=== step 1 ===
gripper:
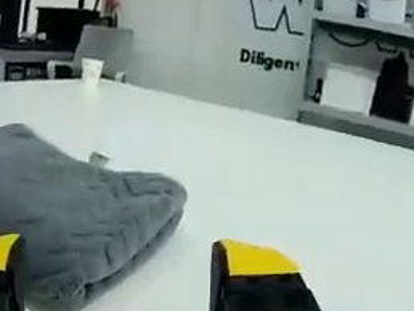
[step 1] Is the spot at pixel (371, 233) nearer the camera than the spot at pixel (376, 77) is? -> Yes
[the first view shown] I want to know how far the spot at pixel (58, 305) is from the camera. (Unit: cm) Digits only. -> 19.2
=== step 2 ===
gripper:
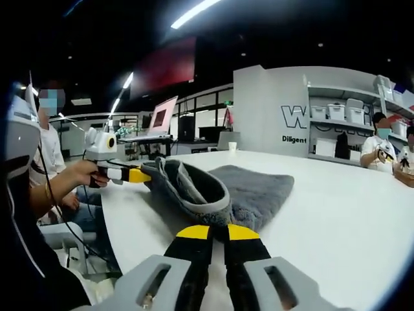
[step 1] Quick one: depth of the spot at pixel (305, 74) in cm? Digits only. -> 231.9
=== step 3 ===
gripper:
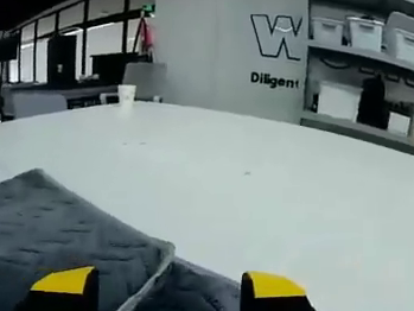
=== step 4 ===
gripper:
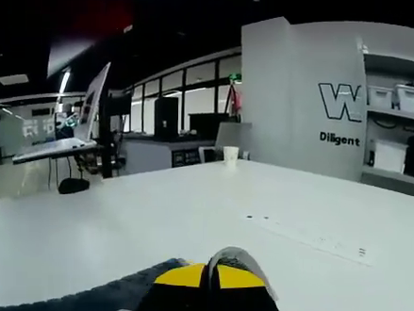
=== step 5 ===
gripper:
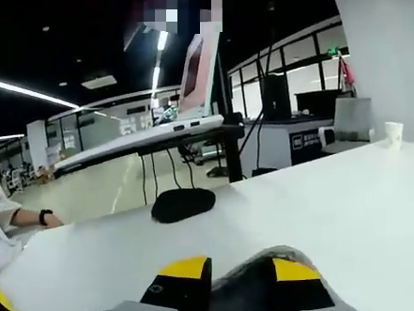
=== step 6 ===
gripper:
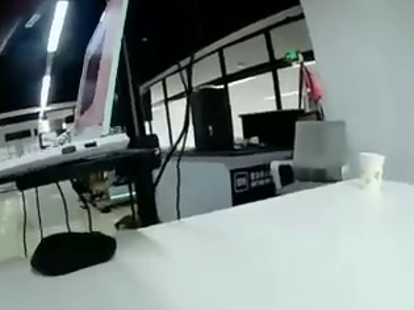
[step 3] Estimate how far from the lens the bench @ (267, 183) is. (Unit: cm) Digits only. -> 34.2
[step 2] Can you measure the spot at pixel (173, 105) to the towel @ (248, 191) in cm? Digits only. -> 70.0
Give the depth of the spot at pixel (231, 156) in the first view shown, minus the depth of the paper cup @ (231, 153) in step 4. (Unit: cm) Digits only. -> -34.2
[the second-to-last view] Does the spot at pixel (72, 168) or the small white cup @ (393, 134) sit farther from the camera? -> small white cup @ (393, 134)
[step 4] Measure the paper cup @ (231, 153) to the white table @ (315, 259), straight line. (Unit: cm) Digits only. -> 72.0
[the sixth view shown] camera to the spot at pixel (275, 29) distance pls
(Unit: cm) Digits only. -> 389.8
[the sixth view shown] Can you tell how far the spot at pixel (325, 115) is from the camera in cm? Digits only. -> 271.6
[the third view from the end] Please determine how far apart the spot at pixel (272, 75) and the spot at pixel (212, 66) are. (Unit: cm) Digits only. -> 198.3
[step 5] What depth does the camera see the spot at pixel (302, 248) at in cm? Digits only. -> 16.4
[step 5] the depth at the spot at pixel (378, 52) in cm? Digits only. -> 158.3
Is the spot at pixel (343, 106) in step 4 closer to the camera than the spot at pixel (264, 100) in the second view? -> Yes
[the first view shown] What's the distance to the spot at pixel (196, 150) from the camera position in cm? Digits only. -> 59.2
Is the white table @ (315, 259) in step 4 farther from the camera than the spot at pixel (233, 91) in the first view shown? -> No
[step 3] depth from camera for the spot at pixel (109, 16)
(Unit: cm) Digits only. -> 389.0
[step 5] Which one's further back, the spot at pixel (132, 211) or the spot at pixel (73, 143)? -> spot at pixel (73, 143)
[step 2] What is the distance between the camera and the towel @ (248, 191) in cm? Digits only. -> 26.4
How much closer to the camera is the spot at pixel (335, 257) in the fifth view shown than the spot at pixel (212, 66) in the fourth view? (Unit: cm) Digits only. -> 422.2
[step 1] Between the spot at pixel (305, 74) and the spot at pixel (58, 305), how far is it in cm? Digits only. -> 236.6
